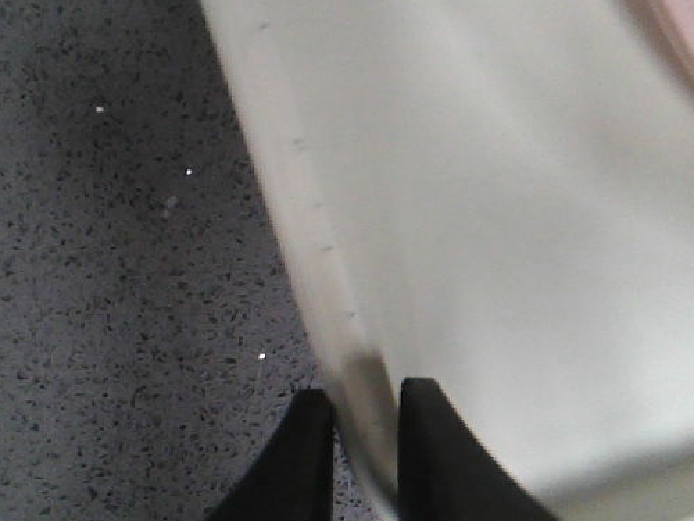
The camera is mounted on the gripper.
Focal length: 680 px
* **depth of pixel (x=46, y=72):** 23.7 cm
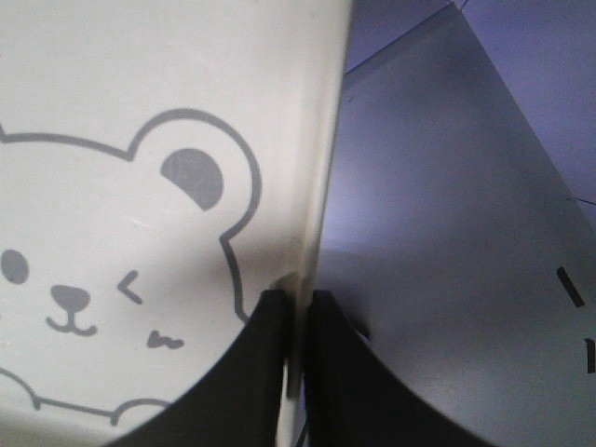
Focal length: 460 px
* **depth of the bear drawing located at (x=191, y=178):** 11.8 cm
